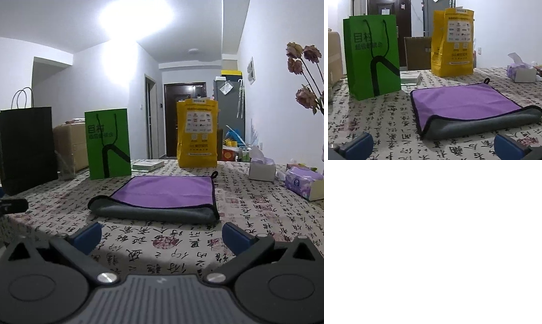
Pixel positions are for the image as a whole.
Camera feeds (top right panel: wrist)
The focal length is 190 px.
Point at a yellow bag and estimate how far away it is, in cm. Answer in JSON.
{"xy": [453, 43], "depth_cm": 80.3}
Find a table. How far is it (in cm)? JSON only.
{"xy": [389, 134], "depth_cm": 37.5}
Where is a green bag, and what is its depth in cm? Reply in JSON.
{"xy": [374, 53], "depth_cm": 58.4}
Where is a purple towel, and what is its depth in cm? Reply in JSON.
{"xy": [460, 103], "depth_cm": 53.0}
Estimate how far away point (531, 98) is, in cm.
55.6
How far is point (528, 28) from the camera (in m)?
1.252
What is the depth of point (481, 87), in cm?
66.9
